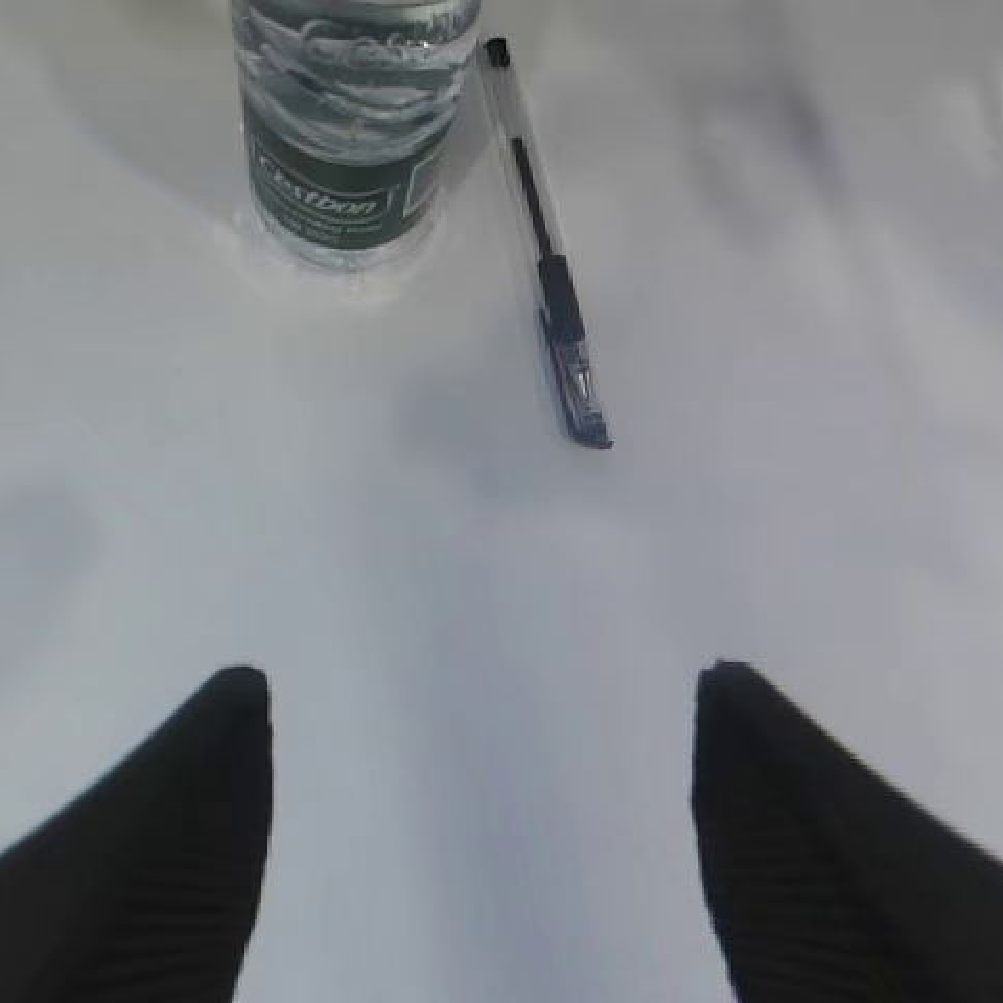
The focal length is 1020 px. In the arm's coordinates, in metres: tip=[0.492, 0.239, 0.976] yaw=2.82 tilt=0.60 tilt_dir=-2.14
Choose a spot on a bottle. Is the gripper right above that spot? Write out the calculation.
Bottle: at (352, 82)
Where the gripper would land: (367, 705)
Offset right in the image ≈ -0.015 m
Offset up in the image ≈ 0.144 m
Image right, in the arm's axes = (cos(yaw), sin(yaw)) = (cos(2.82), sin(2.82)) = (-0.949, 0.316)
Image up, in the arm's axes = (-sin(yaw), cos(yaw)) = (-0.316, -0.949)
Move = offset right × image right + offset up × image up = -0.015 × (-0.949, 0.316) + 0.144 × (-0.316, -0.949) = (-0.031, -0.141) m
Goal = tip + move = (0.492, 0.239) + (-0.031, -0.141) = (0.461, 0.098) m
Distance to move = √((-0.031)² + (-0.141)²) = 0.144 m
Lined up (within 0.02 m)? 0.144 ≥ 0.02, so no
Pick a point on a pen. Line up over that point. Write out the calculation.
Pen: at (561, 318)
Where the gripper would land: (367, 705)
Offset right in the image ≈ 0.060 m
Offset up in the image ≈ 0.127 m
Image right, in the arm's axes = (cos(yaw), sin(yaw)) = (cos(2.82), sin(2.82)) = (-0.949, 0.316)
Image up, in the arm's axes = (-sin(yaw), cos(yaw)) = (-0.316, -0.949)
Move = offset right × image right + offset up × image up = 0.060 × (-0.949, 0.316) + 0.127 × (-0.316, -0.949) = (-0.097, -0.102) m
Goal = tip + move = (0.492, 0.239) + (-0.097, -0.102) = (0.395, 0.137) m
Distance to move = √((-0.097)² + (-0.102)²) = 0.141 m
Lined up already (within 0.02 m)? 0.141 ≥ 0.02, so no
